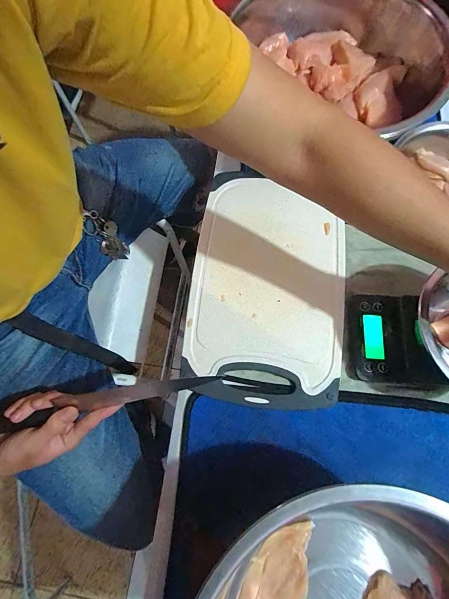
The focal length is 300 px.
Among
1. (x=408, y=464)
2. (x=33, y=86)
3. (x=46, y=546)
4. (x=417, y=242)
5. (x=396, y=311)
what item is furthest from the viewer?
(x=46, y=546)

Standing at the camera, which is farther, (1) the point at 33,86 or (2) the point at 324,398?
(2) the point at 324,398

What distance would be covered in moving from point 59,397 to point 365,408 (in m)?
0.40

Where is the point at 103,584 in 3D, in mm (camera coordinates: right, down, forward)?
(-311, 733, 776)

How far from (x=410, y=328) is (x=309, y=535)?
30.6 cm

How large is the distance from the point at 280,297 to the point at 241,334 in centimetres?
8.3

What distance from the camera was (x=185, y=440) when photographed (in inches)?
16.20

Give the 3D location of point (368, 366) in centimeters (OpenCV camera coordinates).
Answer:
(20.7, 9.6, 43.4)

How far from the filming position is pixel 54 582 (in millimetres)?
745

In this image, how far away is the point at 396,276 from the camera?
0.48m

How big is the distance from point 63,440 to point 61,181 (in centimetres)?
29.6

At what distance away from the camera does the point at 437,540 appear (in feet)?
1.07

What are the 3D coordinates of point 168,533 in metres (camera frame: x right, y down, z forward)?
(-0.144, 0.605, 0.780)

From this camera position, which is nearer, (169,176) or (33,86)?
(33,86)

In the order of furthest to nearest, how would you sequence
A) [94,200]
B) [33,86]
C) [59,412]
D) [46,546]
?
1. [46,546]
2. [94,200]
3. [59,412]
4. [33,86]

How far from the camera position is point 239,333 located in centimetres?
45.1

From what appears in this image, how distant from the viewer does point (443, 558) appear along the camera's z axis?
1.062ft

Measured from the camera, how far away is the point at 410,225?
0.918ft

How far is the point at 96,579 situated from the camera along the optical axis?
77.2 cm

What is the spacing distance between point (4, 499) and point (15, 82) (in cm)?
103.5

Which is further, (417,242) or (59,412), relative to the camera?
(59,412)

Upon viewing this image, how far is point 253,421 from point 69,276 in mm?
335

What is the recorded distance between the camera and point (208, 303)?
18.26 inches
